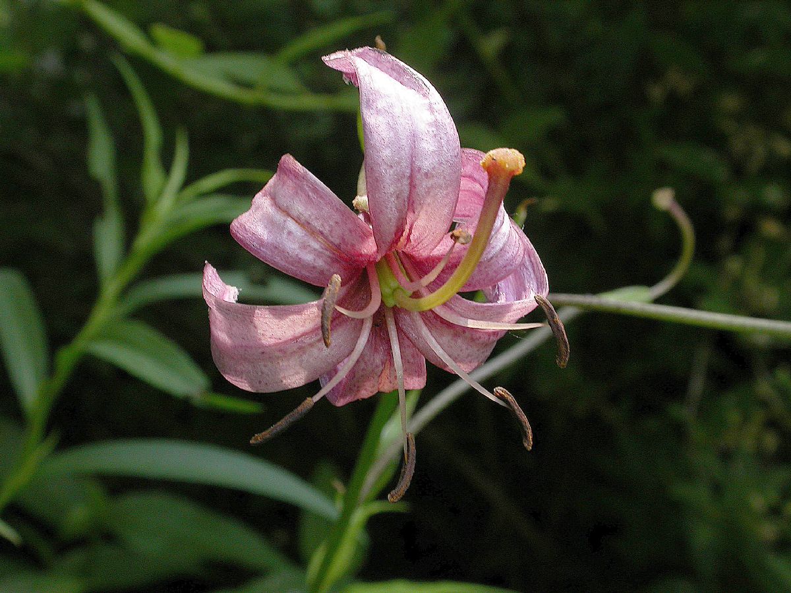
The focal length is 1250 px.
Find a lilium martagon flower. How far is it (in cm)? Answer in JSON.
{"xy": [383, 260], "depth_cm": 14.9}
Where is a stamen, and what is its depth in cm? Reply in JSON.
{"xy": [403, 411], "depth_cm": 14.5}
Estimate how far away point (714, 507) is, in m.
0.279
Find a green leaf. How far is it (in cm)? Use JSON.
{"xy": [191, 469], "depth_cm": 20.2}
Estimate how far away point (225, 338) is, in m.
0.136
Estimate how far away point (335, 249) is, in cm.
14.1
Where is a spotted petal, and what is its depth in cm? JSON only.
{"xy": [404, 150], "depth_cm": 13.3}
